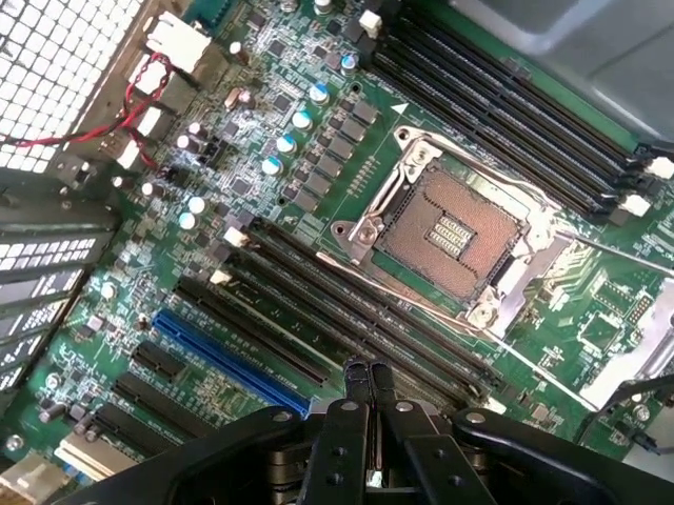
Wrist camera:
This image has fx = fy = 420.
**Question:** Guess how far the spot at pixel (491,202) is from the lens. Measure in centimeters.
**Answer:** About 20.3 cm

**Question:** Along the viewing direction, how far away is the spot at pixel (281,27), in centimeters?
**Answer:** About 20.2 cm

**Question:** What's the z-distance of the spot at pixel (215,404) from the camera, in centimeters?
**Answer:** About 21.8 cm

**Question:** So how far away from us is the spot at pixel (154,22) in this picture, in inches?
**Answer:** About 6.8 in

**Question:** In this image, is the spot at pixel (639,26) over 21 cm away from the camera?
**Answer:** No

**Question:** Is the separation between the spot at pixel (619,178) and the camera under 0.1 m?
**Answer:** No

